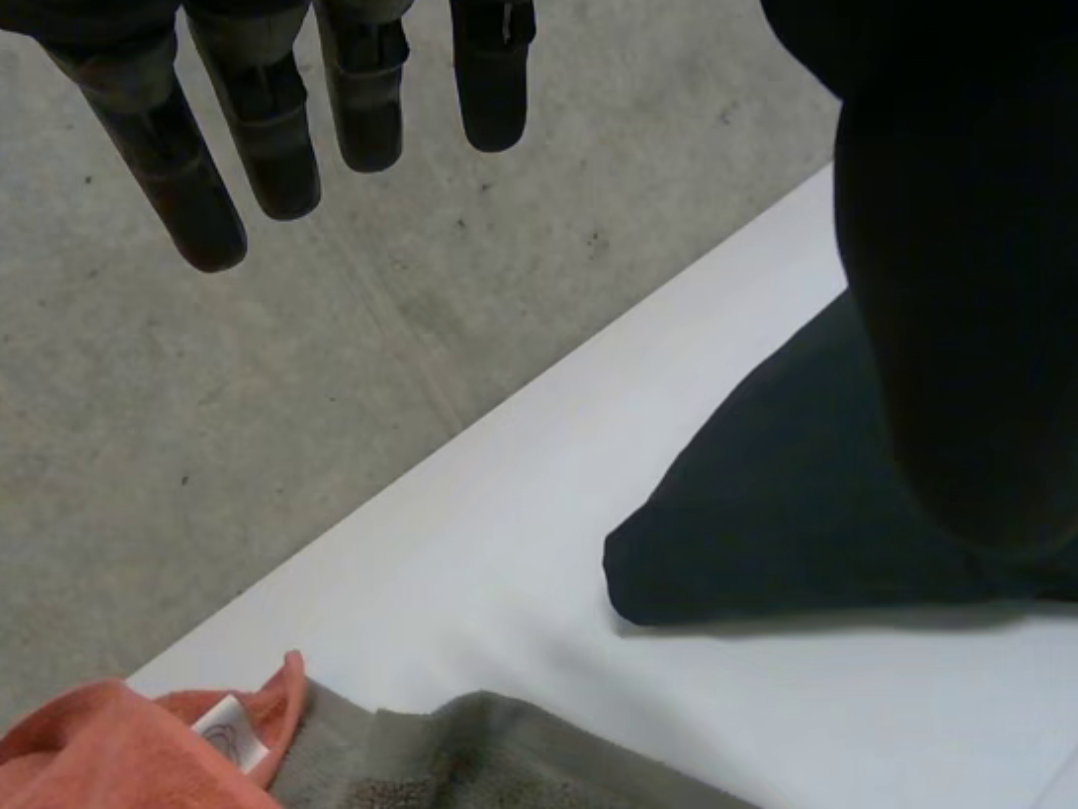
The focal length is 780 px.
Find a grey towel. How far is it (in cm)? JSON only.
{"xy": [481, 800], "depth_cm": 25.7}
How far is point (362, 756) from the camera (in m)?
0.26
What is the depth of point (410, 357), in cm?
67.1
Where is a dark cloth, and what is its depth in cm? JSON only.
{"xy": [784, 513], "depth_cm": 26.9}
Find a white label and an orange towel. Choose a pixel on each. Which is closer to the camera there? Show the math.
White label: at (226, 724), depth ≈ 33.7 cm
Orange towel: at (103, 800), depth ≈ 30.5 cm
Compare the depths: 30.5 < 33.7
Closer to the camera: orange towel
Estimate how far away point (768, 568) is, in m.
0.28
